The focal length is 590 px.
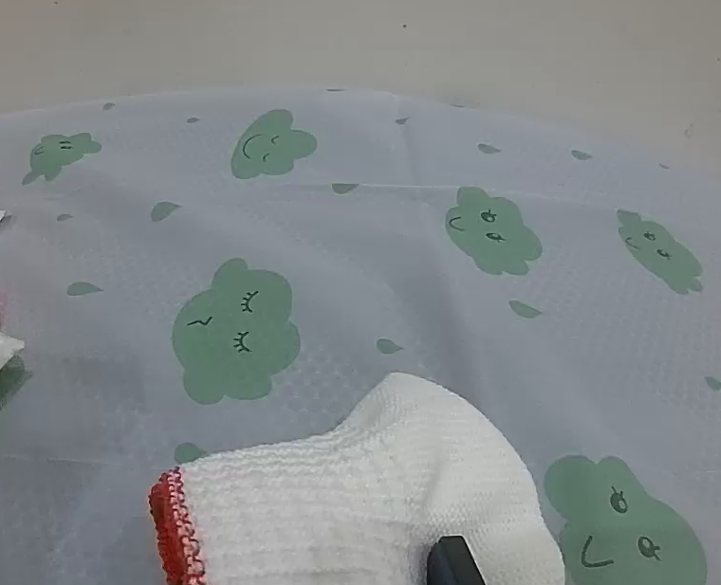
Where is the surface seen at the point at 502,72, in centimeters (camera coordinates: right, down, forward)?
(9.1, -14.5, 35.3)

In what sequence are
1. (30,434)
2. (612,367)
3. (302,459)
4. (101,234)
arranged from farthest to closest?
(101,234)
(612,367)
(30,434)
(302,459)

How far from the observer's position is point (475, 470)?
4.78 inches

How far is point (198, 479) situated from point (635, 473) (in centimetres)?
12.2

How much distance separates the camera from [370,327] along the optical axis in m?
0.195

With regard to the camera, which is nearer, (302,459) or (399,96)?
(302,459)

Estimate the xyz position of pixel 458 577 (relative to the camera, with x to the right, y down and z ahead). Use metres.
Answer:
(0.018, 0.048, 0.091)

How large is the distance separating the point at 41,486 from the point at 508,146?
0.959ft

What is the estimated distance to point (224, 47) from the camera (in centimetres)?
34.8

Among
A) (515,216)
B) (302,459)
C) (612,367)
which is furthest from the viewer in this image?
(515,216)

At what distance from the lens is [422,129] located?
0.333 meters

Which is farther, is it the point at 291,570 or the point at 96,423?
the point at 96,423

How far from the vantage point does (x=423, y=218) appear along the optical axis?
0.257m

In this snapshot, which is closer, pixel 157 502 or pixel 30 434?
pixel 157 502

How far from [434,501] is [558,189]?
226 millimetres

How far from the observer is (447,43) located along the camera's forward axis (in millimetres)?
345

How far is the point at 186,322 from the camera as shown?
0.632 ft

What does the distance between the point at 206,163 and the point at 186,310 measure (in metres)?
0.122

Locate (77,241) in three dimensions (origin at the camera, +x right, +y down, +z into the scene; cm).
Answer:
(-12.2, -2.7, 23.5)

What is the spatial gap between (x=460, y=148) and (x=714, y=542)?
0.241 m

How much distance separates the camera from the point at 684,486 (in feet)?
0.485

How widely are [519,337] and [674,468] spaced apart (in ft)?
0.228

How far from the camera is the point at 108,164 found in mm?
294
